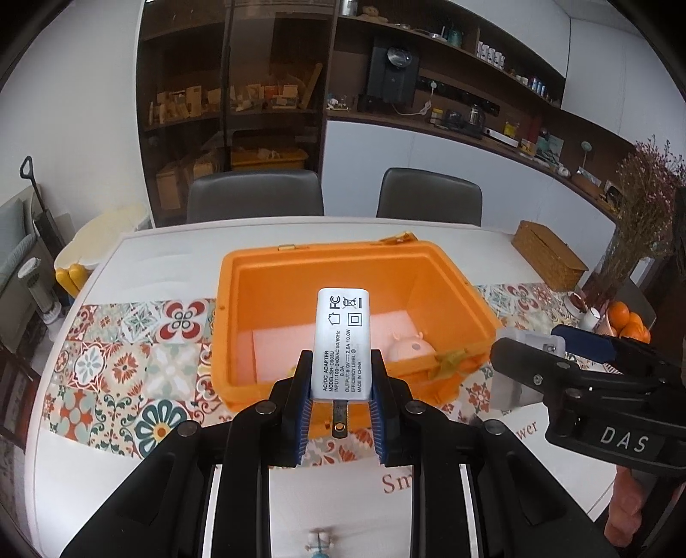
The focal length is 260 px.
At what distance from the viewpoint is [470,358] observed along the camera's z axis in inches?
8.95

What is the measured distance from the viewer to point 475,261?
24.83 inches

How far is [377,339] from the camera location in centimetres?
39.5

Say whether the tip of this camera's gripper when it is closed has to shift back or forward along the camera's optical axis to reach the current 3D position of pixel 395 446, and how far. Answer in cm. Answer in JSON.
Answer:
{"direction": "back", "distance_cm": 6.5}

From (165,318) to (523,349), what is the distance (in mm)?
487

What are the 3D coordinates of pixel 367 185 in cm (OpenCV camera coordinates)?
(12.1, -47.7, 110.9)

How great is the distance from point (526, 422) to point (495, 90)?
1968 mm

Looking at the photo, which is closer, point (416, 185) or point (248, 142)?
point (416, 185)

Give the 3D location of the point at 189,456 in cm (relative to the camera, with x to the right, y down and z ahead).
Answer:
(-4.0, 4.4, 5.2)

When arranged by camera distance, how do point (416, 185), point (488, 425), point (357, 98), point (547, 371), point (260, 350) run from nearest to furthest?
1. point (488, 425)
2. point (547, 371)
3. point (260, 350)
4. point (416, 185)
5. point (357, 98)

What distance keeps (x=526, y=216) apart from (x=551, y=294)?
3.991ft

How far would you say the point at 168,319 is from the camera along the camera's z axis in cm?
38.8

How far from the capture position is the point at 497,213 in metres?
1.359

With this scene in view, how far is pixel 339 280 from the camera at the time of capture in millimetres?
357

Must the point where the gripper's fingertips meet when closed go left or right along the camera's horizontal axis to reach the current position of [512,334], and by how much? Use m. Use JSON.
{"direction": "right", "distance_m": 0.097}

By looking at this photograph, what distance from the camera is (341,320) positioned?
0.100m

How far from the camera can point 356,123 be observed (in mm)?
909

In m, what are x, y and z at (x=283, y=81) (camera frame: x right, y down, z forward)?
(-0.281, -1.044, 0.982)

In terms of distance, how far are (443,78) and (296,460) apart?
71.04 inches

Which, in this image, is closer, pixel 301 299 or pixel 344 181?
pixel 301 299

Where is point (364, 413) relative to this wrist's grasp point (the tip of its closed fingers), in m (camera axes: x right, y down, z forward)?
(0.030, 0.111, 0.163)

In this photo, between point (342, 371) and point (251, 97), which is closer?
point (342, 371)

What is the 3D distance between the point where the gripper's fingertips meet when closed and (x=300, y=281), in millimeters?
222

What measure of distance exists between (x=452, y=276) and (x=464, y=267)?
0.326 meters

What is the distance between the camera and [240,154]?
111.4cm

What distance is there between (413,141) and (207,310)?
3.493 feet

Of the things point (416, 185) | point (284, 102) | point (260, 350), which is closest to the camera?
point (260, 350)
